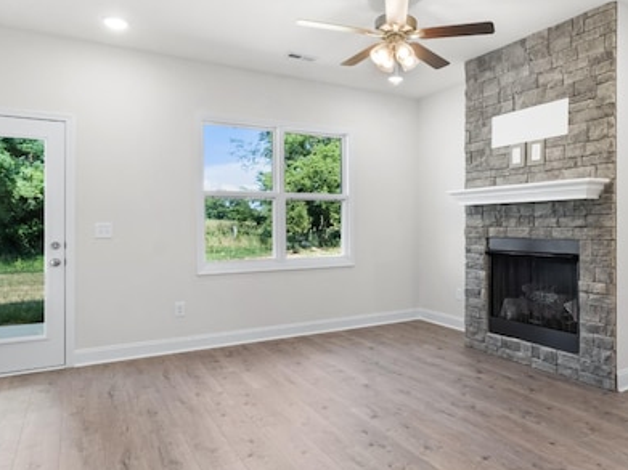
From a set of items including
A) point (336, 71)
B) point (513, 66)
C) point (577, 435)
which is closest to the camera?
point (577, 435)

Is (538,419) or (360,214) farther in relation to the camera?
(360,214)

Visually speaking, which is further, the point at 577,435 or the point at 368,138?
the point at 368,138

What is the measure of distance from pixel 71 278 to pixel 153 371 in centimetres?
105

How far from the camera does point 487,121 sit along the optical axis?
4.37 meters

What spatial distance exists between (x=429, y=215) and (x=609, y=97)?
2.81 metres

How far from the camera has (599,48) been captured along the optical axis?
131 inches

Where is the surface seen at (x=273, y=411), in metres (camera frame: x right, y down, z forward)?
(-0.24, 1.13, 3.31)

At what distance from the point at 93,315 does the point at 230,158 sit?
189cm

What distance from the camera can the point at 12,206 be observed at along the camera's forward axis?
441 cm

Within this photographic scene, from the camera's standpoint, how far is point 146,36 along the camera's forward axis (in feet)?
14.5

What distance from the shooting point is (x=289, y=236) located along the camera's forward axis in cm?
550

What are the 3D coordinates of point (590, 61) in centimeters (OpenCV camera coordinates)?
(202, -127, 340)

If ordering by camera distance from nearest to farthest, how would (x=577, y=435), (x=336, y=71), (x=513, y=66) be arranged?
(x=577, y=435) < (x=513, y=66) < (x=336, y=71)

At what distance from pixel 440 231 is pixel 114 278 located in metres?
3.35

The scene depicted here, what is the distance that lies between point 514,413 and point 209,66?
13.5ft

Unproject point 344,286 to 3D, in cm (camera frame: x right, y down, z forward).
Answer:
(37, 58, 567)

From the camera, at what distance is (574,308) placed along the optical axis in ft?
12.0

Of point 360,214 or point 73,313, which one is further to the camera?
point 360,214

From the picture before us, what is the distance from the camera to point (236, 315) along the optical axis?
5.20 metres

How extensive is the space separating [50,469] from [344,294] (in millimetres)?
3413

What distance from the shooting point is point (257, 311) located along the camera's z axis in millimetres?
5285

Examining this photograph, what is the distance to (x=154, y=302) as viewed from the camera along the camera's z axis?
4882 mm
